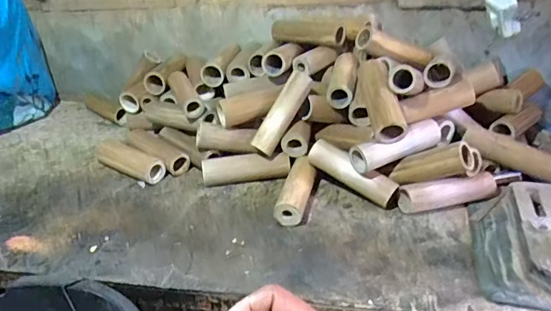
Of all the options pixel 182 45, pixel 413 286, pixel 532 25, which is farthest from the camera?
pixel 182 45

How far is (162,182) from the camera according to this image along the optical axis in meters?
0.998

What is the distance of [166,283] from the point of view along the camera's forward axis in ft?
2.423

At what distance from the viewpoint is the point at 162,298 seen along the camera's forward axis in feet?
2.467

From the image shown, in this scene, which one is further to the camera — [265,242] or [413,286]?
[265,242]

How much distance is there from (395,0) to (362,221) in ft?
1.926

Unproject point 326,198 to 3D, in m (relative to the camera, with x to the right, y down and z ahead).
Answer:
(0.101, 0.085, 0.924)

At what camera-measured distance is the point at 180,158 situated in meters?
1.011

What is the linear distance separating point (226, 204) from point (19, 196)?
17.76 inches

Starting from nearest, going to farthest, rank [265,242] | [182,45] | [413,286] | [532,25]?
[413,286]
[265,242]
[532,25]
[182,45]

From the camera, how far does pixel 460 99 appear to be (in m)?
0.886

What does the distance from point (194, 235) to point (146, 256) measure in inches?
3.62

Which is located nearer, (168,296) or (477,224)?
(168,296)

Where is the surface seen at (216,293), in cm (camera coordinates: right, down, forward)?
(-9.1, 21.3, 71.2)

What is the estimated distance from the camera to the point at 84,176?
103.2 cm

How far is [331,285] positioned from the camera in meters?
0.714

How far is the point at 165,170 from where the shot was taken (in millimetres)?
993

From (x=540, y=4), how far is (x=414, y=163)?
53.8 cm

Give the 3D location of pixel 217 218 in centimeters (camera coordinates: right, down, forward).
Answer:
(-11.0, 12.0, 87.9)

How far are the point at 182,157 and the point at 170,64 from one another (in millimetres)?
314

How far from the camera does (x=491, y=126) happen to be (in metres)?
0.989

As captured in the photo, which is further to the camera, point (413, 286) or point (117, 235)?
point (117, 235)

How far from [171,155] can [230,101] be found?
18.8cm
